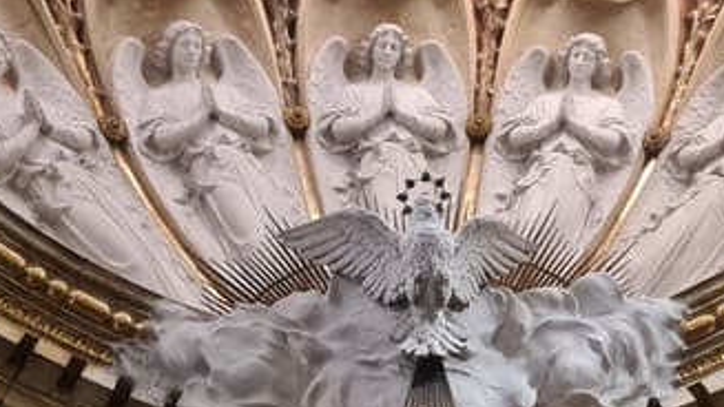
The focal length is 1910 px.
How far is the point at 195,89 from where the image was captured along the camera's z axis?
8827mm

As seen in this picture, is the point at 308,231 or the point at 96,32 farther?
the point at 96,32

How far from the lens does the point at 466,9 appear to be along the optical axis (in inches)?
369

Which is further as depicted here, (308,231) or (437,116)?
(437,116)

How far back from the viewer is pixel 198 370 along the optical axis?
23.5 feet

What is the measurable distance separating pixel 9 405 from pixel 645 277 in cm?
270

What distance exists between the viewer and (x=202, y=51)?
29.4 feet

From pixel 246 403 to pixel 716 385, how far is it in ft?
5.78

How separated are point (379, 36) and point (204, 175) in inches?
48.0

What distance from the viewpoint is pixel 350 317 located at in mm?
7188

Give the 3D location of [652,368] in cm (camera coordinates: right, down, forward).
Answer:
(110, 63, 722)

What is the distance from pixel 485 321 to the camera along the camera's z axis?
23.4ft

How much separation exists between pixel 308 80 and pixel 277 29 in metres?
0.33

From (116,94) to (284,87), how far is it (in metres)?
0.80

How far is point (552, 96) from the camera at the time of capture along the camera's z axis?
899 centimetres

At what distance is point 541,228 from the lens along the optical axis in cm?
813

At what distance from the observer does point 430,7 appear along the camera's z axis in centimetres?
947

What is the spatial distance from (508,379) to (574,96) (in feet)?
7.68

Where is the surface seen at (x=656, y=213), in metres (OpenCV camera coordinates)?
(1.29, 0.04, 8.36)

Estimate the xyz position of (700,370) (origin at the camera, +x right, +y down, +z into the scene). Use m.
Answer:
(1.29, 0.64, 7.24)
